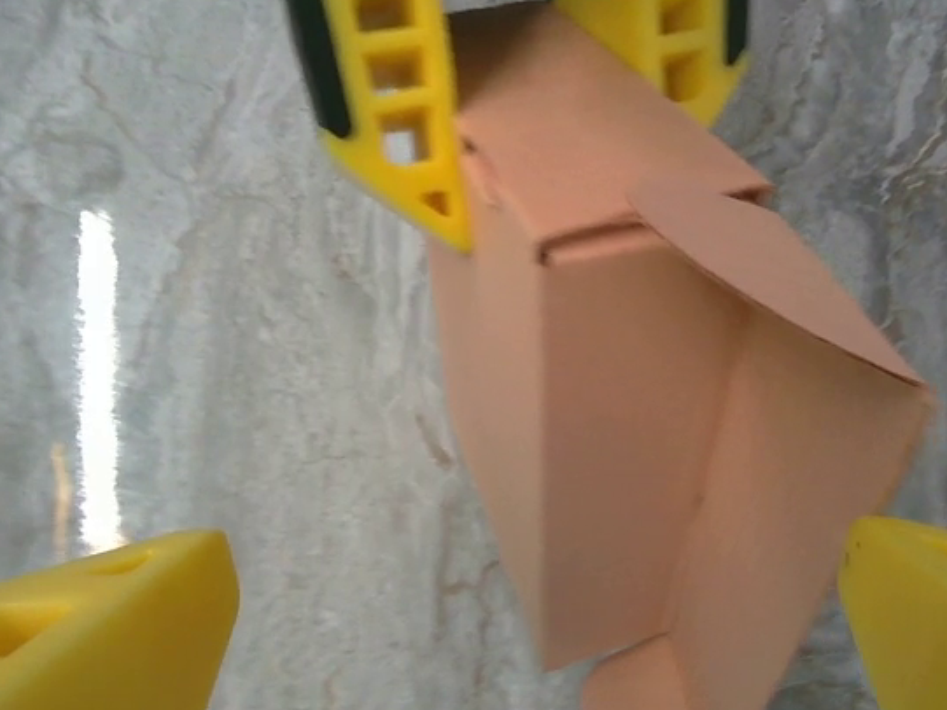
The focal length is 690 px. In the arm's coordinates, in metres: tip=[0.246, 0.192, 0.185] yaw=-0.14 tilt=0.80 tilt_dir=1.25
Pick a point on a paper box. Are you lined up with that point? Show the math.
Paper box: pixel (680, 410)
Going straight down, the gripper lands at: (452, 546)
Gap right in the picture ≈ 0.031 m
Gap up in the picture ≈ 0.024 m
Picture right, in the arm's axes = (cos(yaw), sin(yaw)) = (cos(-0.14), sin(-0.14)) = (0.990, -0.140)
Picture up, in the arm's axes = (-sin(yaw), cos(yaw)) = (0.140, 0.990)
Move = gap right * picture right + gap up * picture up = 0.031 * (0.990, -0.140) + 0.024 * (0.140, 0.990) = (0.034, 0.019) m
Target = tip + move = (0.246, 0.192) + (0.034, 0.019) = (0.280, 0.211) m
Length of the move = sqrt(0.034^2 + 0.019^2) = 0.039 m
Lined up (within 0.02 m)? 0.039 >= 0.02, so no
